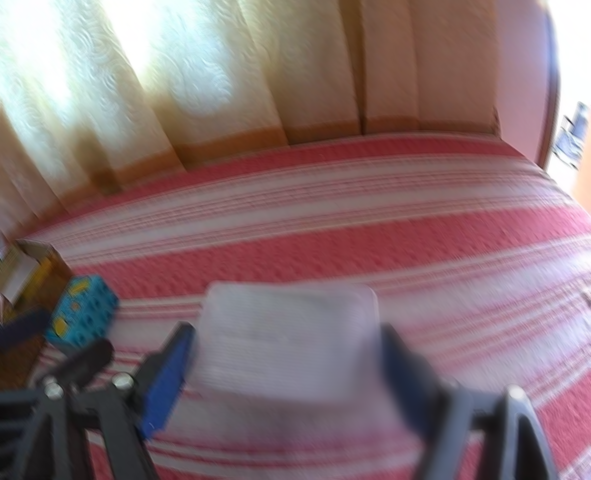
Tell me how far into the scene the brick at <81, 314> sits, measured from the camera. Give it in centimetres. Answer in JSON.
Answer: {"answer_cm": 13.7}
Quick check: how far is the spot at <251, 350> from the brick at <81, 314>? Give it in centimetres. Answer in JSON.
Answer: {"answer_cm": 13.9}
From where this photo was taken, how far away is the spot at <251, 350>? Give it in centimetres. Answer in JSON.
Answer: {"answer_cm": 9.8}
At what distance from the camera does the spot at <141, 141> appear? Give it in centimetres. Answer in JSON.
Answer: {"answer_cm": 30.4}
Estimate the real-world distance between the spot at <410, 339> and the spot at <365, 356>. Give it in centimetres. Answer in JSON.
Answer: {"answer_cm": 5.4}
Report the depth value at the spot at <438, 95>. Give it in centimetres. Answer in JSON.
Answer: {"answer_cm": 30.1}
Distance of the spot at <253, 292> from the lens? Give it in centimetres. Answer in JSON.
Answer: {"answer_cm": 11.6}
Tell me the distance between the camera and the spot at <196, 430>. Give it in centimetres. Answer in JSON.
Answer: {"answer_cm": 10.6}
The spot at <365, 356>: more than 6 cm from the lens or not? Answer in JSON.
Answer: {"answer": true}
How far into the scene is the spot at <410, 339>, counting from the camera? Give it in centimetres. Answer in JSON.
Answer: {"answer_cm": 13.2}
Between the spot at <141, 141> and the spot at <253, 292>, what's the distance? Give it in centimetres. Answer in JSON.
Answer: {"answer_cm": 31.3}
